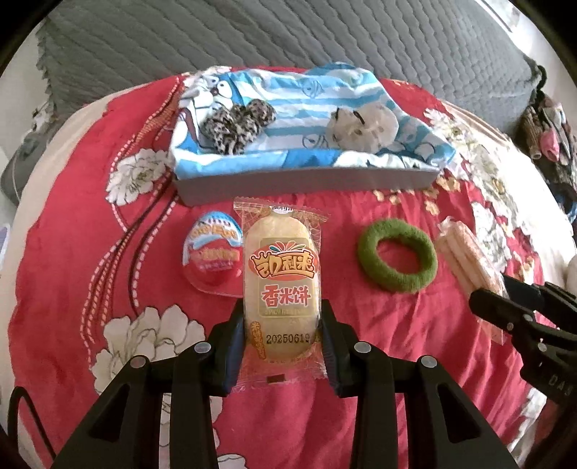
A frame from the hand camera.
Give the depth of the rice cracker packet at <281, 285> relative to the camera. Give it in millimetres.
105 millimetres
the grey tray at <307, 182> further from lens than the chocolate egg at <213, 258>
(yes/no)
yes
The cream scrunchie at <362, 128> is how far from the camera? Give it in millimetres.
216 millimetres
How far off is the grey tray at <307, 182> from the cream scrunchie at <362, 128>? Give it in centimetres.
9.6 centimetres
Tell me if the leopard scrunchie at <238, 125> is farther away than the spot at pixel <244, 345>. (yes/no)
yes
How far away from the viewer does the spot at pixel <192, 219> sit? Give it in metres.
0.210 metres
